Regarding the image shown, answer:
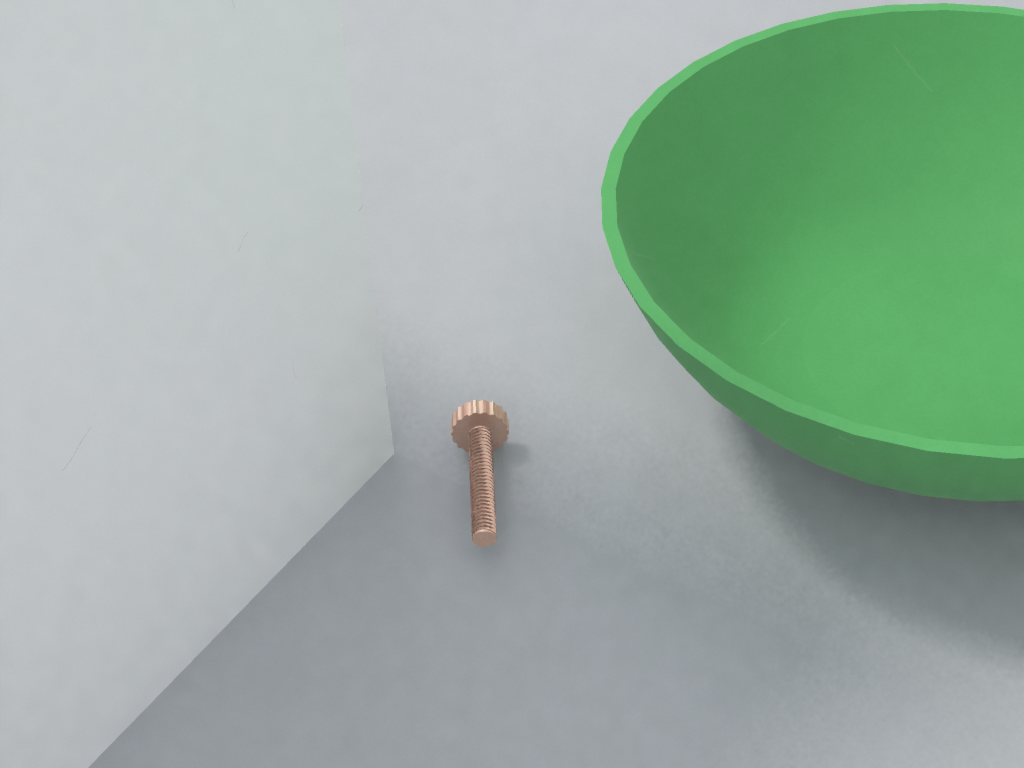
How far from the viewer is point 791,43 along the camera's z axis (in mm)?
421

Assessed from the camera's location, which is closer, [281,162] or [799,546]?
[281,162]

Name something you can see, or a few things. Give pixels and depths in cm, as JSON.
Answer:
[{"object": "bolt", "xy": [480, 441], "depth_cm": 37.9}]

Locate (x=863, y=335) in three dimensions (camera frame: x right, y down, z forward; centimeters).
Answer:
(7.6, -1.1, 40.4)

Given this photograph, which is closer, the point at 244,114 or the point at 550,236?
the point at 244,114

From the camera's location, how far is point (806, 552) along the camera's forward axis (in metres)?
0.364

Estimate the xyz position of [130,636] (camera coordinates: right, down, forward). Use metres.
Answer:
(-0.068, 0.045, 0.330)

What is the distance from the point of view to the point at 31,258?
0.899 ft

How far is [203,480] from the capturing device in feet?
1.091

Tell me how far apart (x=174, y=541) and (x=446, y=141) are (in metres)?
0.172

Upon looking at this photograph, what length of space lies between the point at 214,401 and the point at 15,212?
0.068 metres

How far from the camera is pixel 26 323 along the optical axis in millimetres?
278

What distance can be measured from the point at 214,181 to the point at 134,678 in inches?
3.70

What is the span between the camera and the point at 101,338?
0.294 meters

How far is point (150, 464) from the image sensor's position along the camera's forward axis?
31.7 centimetres

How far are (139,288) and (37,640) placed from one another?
2.42 inches

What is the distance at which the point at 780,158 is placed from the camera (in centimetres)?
42.4

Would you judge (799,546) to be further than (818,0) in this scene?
No
